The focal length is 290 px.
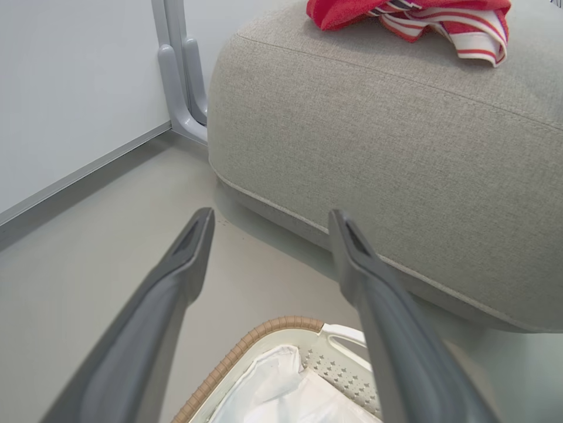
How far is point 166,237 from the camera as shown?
0.479 metres

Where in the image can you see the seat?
(444, 175)

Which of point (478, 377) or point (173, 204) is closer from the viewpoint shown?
point (478, 377)

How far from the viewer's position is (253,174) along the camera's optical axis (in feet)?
1.333

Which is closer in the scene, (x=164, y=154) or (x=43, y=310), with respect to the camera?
(x=43, y=310)

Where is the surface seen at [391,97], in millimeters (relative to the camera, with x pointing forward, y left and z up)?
(287, -109, 113)

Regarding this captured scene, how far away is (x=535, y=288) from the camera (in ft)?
0.985

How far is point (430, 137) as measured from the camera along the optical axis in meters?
0.281

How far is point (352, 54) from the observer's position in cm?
30.1

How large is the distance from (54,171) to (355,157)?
1.548 ft

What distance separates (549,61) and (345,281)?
1.147 ft

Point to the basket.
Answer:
(251, 343)

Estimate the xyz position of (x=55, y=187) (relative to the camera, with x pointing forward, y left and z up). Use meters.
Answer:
(0.457, 0.382, 0.041)

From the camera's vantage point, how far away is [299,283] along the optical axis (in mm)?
452

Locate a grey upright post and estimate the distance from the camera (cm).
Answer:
[181, 76], 59.2 cm

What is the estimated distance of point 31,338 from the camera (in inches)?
13.51

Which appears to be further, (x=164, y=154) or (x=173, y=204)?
(x=164, y=154)

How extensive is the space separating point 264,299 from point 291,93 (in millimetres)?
285

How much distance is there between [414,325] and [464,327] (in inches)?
18.04

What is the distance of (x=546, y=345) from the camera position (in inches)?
16.83
